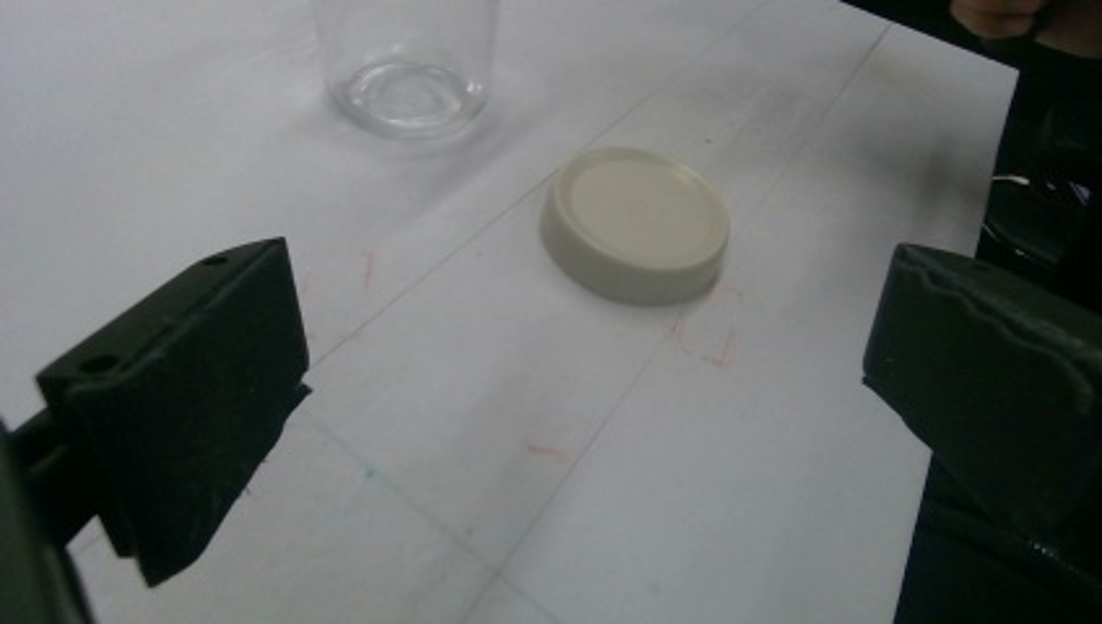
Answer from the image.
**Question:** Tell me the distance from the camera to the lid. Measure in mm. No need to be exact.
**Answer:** 248

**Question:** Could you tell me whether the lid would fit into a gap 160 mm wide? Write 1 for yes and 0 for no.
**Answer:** 1

